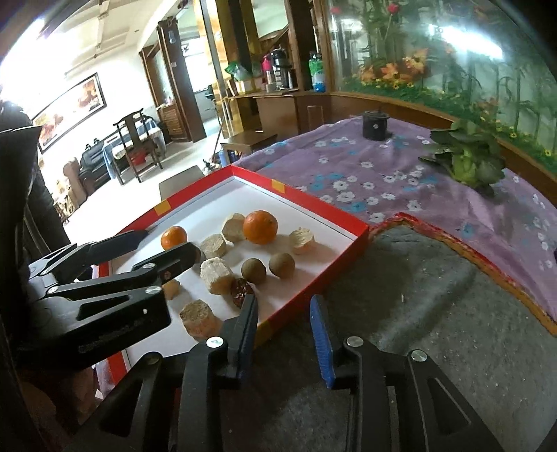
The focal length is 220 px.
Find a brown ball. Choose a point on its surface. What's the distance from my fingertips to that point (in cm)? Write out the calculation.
Where the fingertips would meet: at (282, 306), depth ≈ 12.9 cm
Brown ball: at (281, 264), depth ≈ 18.0 cm
Ahead = object depth − fingertip depth = 18.0 − 12.9 = 5.1 cm
Right of the fingertips ≈ -0.1 cm
Down from the fingertips ≈ -2.2 cm
Straight-line distance = √(ahead² + right² + down²) = √(5.1² + (-0.1)² + (-2.2)²) = 5.6 cm
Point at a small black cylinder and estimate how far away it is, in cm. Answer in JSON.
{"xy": [374, 124], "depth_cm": 38.5}
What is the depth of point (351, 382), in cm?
6.3
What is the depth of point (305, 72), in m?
1.132
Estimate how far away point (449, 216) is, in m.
0.211
